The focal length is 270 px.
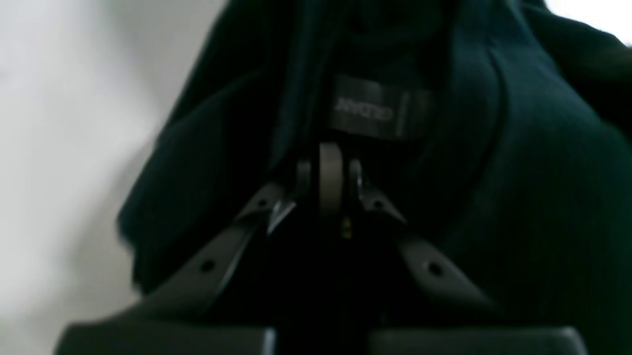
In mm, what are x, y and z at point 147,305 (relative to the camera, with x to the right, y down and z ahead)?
(-35, 25, 54)

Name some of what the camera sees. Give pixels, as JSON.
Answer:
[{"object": "neck label", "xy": [375, 111]}]

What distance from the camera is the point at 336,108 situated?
13.6 cm

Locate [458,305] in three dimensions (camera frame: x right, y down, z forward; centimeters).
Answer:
(2.8, 2.5, 5.4)

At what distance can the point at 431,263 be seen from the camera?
0.212 feet

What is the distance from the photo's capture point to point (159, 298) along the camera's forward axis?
0.181 ft

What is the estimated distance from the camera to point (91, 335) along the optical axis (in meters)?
0.041

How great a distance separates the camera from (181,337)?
4.1 centimetres

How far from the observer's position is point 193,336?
0.041 metres

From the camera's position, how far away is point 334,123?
13.5 centimetres

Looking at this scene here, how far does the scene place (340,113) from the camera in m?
0.136
